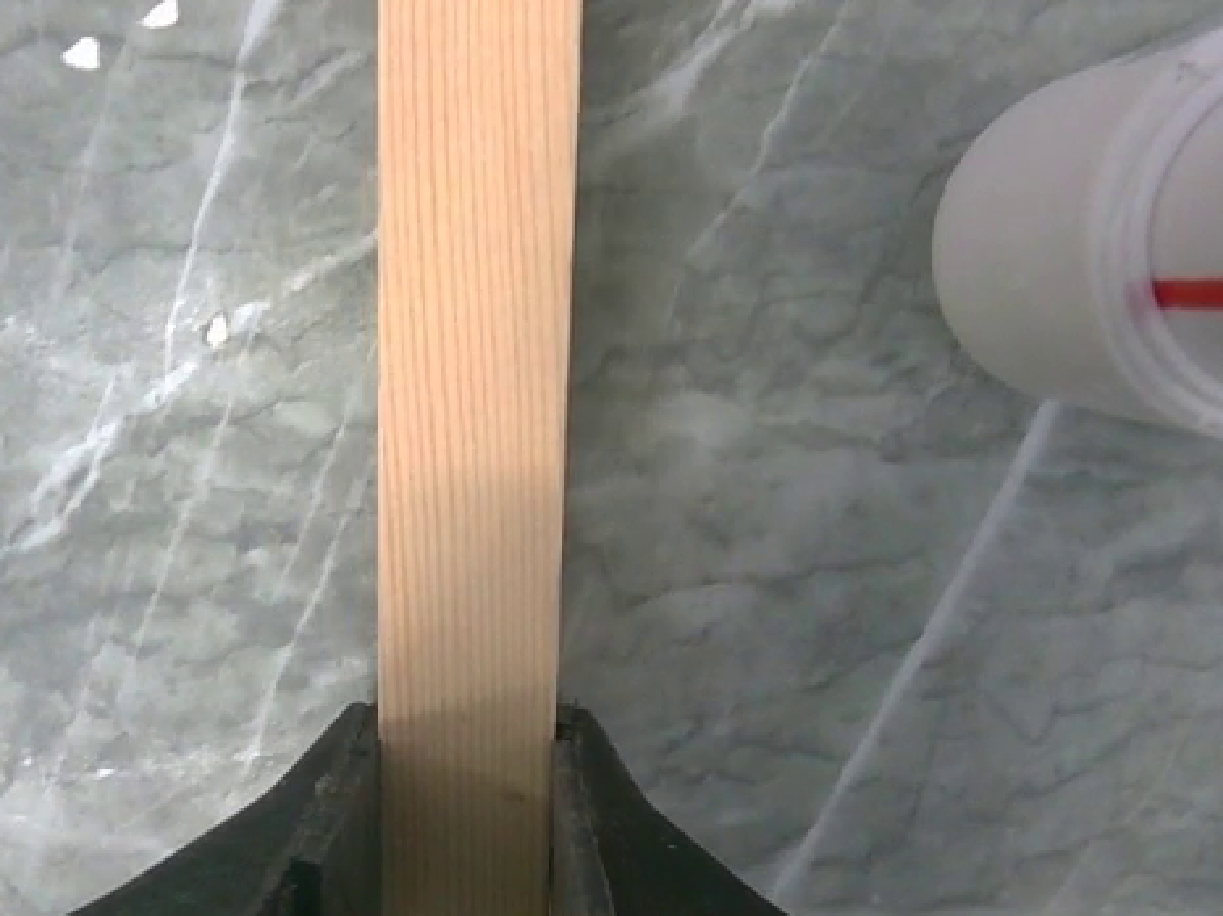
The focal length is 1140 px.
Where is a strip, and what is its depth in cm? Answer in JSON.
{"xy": [473, 24], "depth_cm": 11.9}
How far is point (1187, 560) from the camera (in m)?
0.144
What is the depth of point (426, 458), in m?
0.128
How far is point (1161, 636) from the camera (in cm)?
14.6
